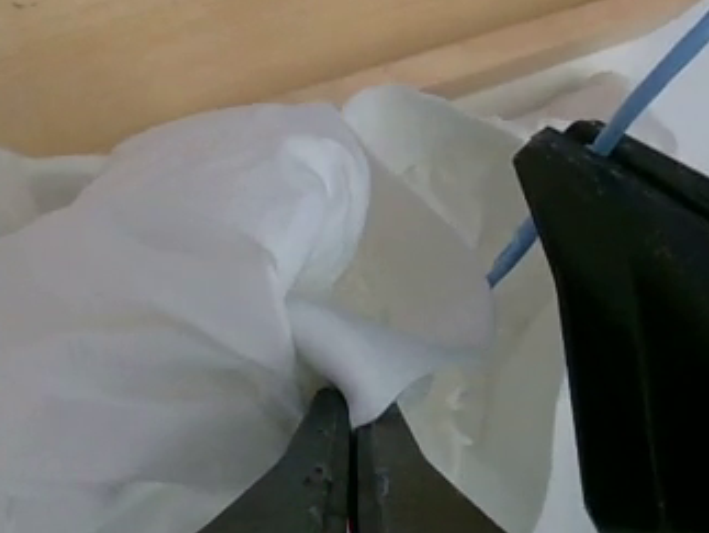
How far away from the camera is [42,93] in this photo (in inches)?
15.54

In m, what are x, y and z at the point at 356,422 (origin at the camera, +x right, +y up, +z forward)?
(0.000, -0.023, 0.125)

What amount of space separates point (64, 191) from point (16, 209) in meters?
0.020

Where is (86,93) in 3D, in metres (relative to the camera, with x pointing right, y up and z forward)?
(-0.126, 0.081, 0.402)

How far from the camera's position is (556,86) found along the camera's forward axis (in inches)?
19.55

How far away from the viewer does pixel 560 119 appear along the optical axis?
1.599 feet

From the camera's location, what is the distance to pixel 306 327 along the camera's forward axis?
0.145 metres

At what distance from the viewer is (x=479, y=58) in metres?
0.422

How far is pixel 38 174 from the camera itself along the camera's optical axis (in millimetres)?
348

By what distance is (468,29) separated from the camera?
1.574ft

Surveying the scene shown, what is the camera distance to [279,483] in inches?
3.80

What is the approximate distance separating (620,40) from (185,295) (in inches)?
16.37

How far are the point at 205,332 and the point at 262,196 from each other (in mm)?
28

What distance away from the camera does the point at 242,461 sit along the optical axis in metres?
0.147

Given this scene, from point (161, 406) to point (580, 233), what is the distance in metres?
0.084

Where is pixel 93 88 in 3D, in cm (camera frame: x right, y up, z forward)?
(-12.3, 8.3, 40.3)
